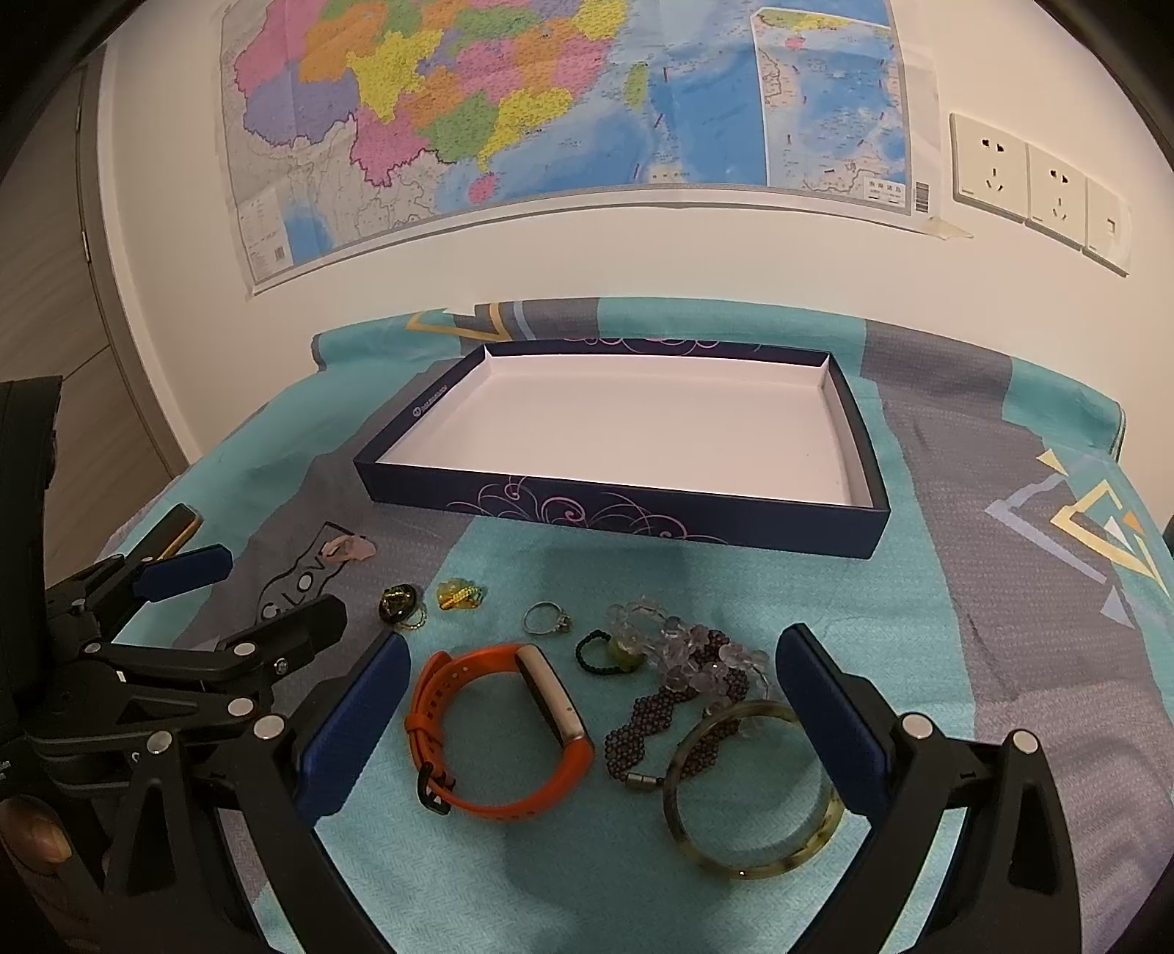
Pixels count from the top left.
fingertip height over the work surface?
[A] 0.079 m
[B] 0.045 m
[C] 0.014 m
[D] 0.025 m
[B]
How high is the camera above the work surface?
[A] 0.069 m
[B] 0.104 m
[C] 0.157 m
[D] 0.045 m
[C]
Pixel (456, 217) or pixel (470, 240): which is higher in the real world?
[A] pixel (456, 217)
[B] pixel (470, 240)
[A]
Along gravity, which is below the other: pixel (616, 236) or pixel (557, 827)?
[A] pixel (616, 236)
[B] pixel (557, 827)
[B]
